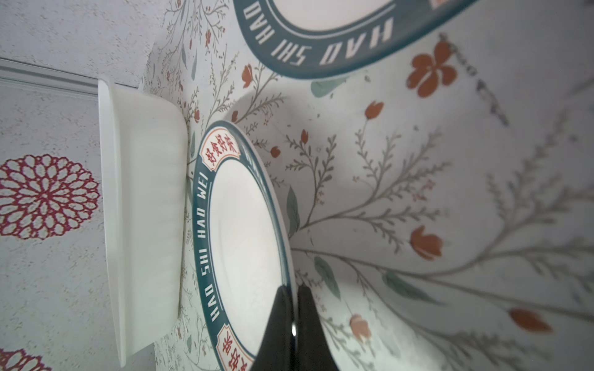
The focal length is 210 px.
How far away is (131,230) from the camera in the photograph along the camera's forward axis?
22.0 cm

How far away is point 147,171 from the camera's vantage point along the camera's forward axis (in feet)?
0.711

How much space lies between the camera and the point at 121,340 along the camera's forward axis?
24.7 cm

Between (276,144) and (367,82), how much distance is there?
0.215 feet

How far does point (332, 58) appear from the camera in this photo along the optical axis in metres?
0.088

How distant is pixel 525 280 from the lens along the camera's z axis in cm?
6.2

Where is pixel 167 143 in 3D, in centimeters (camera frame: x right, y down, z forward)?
(-14.0, -3.7, 22.6)

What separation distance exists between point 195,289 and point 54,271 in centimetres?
42.9

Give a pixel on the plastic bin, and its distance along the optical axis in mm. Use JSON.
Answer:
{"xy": [144, 209], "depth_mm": 225}

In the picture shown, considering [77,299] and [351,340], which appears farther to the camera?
[77,299]

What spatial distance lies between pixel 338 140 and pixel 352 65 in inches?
1.35

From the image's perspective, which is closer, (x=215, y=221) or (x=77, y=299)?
(x=215, y=221)

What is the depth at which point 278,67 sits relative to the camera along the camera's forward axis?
0.106m

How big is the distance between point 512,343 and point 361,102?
9.4 centimetres

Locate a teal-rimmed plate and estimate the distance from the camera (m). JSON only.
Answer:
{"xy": [244, 240], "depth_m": 0.161}

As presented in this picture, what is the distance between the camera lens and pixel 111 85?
0.196 meters

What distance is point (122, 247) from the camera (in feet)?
0.708

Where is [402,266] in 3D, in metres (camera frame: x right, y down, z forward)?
(0.045, 0.034, 0.086)

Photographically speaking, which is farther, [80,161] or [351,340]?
[80,161]
